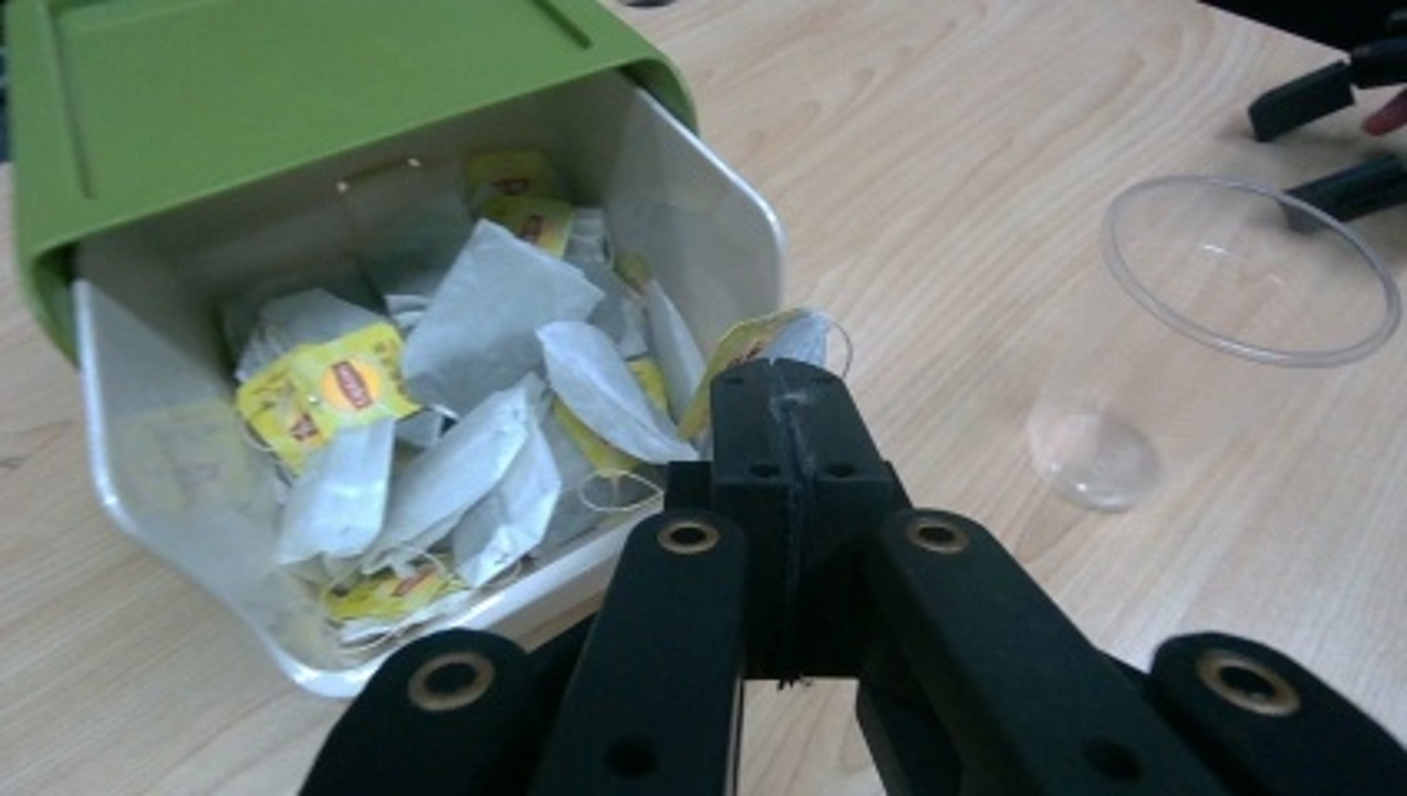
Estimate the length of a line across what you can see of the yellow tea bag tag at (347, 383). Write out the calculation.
Real span ≈ 4.3 cm
Opposite edges: (257, 431), (401, 355)
Span in pixels = √((401 − 257)² + (431 − 355)²) = 163 px
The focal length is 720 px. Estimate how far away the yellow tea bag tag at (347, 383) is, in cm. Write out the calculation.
Distance from the camera = focal length × real span ÷ span in pixels = 720 × 4.3 ÷ 163 = 19.0 cm
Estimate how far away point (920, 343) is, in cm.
29.0
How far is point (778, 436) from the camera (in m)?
0.10
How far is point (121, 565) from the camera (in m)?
0.23
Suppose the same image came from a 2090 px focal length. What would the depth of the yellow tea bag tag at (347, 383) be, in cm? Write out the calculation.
Distance from the camera = focal length × real span ÷ span in pixels = 2090 × 4.3 ÷ 163 = 55.1 cm
